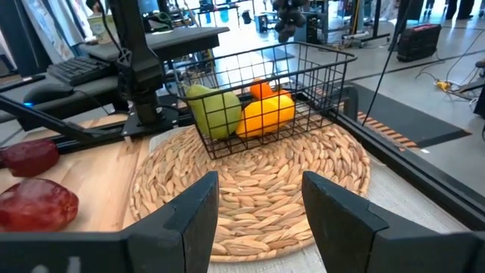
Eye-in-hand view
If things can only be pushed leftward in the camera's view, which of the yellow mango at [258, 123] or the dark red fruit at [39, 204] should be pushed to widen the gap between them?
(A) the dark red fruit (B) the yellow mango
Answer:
(A)
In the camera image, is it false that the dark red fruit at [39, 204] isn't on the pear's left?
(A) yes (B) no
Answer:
(A)
